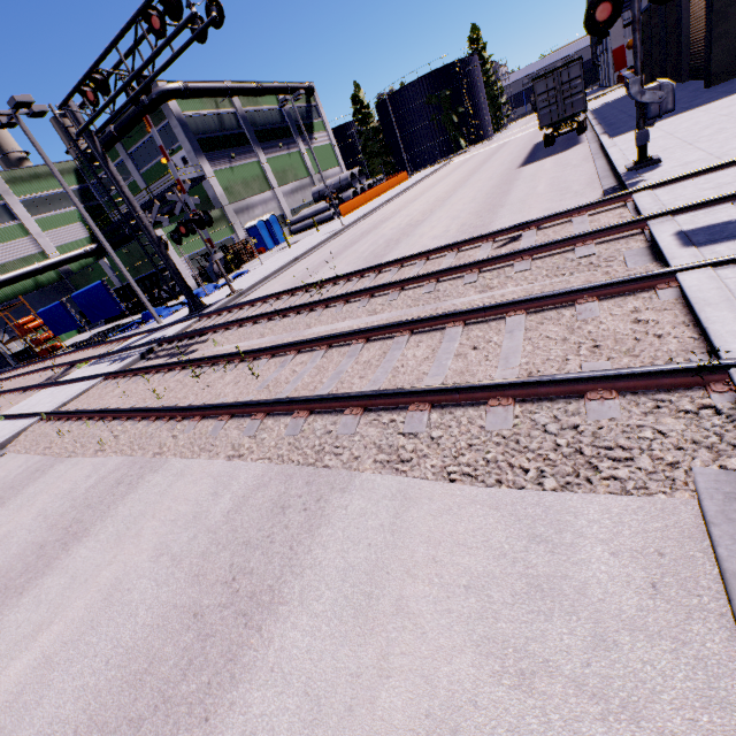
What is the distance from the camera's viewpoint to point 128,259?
103 feet

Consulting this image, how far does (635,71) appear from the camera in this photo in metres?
8.58

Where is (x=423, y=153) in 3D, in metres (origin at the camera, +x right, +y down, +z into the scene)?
(9.58, -36.83, 63.19)

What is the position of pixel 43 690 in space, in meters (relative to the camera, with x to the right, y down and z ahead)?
(-2.84, 2.82, 3.22)

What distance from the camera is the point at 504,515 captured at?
2971mm

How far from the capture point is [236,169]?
35.9 m

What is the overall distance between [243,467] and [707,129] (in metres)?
14.5

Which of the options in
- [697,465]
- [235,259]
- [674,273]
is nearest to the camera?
[697,465]

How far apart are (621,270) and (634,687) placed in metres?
5.39

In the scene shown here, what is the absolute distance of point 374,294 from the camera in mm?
9250

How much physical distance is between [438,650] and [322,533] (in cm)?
149

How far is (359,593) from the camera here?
2.87m

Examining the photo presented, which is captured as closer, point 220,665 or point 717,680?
point 717,680

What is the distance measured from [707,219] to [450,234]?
25.3 ft

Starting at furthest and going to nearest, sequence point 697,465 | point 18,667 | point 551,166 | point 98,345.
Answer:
point 98,345
point 551,166
point 18,667
point 697,465

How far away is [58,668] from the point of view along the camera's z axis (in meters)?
3.36

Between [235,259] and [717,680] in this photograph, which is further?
[235,259]

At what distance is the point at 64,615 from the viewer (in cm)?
390

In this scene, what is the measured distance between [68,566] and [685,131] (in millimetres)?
17428

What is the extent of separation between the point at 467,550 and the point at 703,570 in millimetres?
1402

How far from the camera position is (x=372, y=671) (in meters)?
2.40

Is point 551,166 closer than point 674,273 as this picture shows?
No

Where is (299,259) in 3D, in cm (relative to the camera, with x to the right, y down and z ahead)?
(-403, -640, 2167)
